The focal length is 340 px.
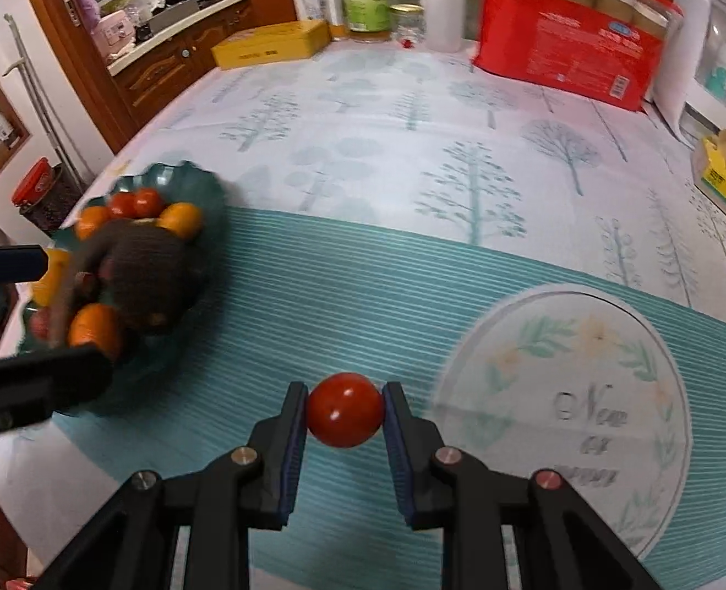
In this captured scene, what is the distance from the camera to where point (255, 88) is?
382mm

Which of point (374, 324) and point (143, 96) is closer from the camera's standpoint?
point (374, 324)

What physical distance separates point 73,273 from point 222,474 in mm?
239

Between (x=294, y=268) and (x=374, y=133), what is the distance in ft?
0.539

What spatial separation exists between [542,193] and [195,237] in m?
0.278

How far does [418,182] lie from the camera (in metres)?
0.254

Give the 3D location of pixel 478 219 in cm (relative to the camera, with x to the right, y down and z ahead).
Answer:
(8.4, -5.5, 23.1)

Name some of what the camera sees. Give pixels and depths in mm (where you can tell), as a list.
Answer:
- teal striped mat (288, 283): 215 mm
- yellow box (272, 44): 409 mm
- red package (563, 52)
- red tomato (344, 413): 104 mm
- bowl (167, 179): 261 mm
- white flowered plate (563, 410): 160 mm

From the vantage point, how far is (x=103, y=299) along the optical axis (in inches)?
8.42

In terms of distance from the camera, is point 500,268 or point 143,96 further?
point 143,96

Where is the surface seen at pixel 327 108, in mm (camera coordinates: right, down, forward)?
(-36, -205, 328)

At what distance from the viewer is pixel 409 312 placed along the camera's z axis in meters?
0.199

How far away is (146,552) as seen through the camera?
40mm

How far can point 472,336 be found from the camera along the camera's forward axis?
0.188 metres

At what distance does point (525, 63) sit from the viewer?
329 millimetres

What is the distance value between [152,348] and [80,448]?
10.8 cm

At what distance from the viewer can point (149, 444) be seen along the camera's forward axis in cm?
16.4

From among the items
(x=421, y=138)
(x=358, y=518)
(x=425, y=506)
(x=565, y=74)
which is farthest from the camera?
(x=565, y=74)
